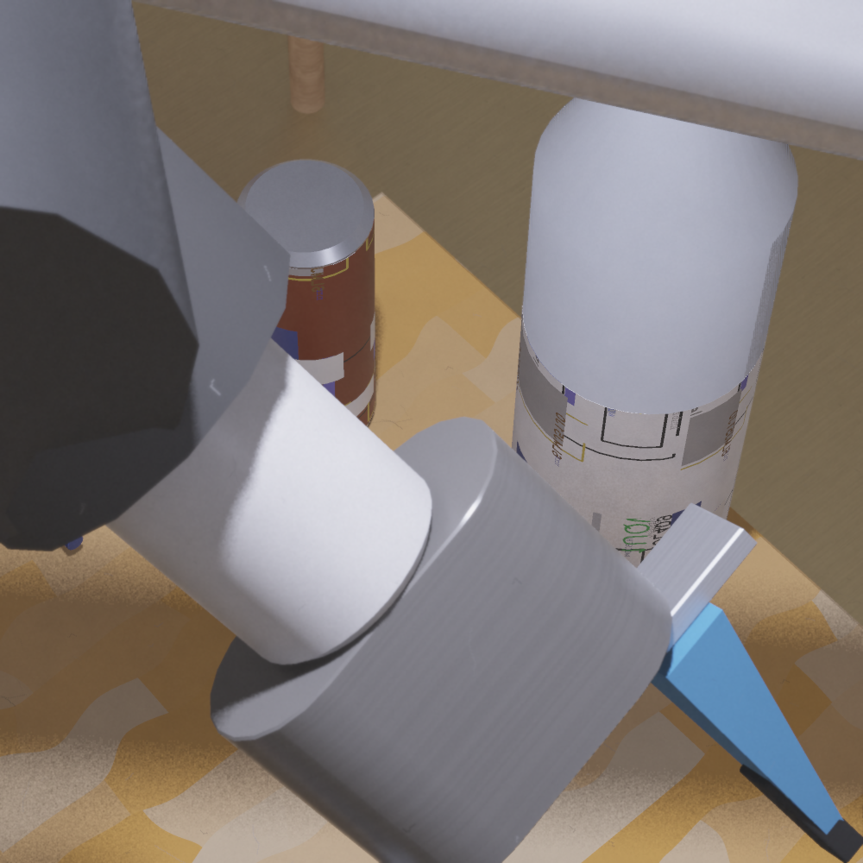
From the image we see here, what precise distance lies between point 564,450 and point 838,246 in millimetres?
1081

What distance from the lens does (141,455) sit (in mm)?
440

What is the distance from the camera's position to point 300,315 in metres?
0.952

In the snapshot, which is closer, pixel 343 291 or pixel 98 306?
pixel 98 306

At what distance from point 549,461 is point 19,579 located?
0.763 feet

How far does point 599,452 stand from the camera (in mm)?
888

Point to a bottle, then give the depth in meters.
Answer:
[646,312], 0.815 meters

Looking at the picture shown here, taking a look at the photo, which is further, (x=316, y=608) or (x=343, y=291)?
(x=343, y=291)

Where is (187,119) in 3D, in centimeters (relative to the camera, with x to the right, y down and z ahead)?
(-19.7, -25.2, 199.6)

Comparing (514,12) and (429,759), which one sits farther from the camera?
(514,12)

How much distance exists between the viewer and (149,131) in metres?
0.437

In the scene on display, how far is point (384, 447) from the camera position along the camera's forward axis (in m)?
0.493

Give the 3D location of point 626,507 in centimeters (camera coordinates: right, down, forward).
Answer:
(7.2, 2.8, 91.3)

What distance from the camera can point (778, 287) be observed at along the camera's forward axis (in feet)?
6.268

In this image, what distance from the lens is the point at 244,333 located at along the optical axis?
1.463ft

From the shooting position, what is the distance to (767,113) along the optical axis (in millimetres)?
551

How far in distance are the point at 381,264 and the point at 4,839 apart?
0.310 metres

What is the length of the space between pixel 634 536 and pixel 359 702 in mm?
452
